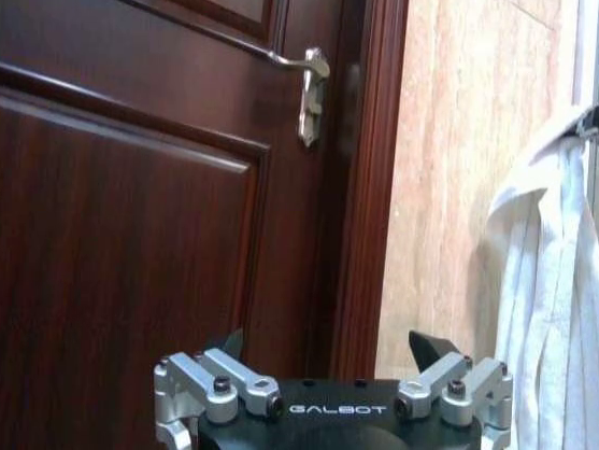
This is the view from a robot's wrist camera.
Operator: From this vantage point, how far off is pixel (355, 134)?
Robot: 615 mm
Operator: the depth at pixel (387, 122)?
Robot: 605 mm
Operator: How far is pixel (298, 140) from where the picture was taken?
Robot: 681 mm
